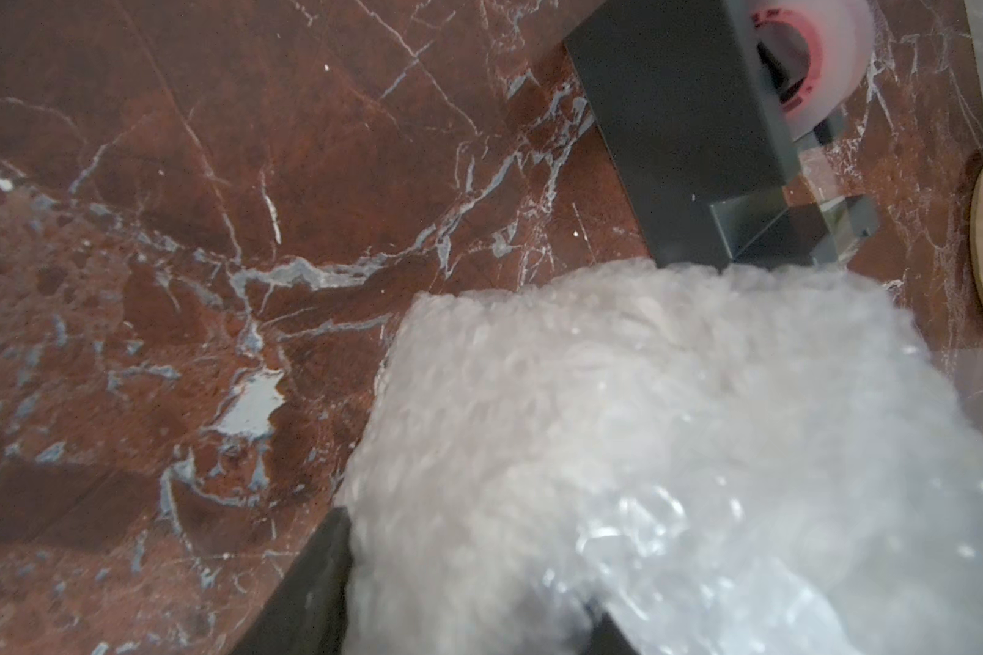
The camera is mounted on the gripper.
Operator: State the up/down offset of the tape roll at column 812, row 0 from the gripper's pointing line in the gripper frame. Answer in a sentence.
Robot: The up/down move of the end effector in its own frame that lines it up with the tape roll is 106 mm up.
Operator: How much farther forward along the gripper's pointing direction is the tape roll than the fingertips? Answer in a sentence.
Robot: The approach depth from the fingertips to the tape roll is about 81 mm.
Operator: what sideways move puts the gripper in line with the tape roll? Answer in a sentence.
Robot: The lateral offset of the tape roll from the gripper fingertips is 111 mm to the right.
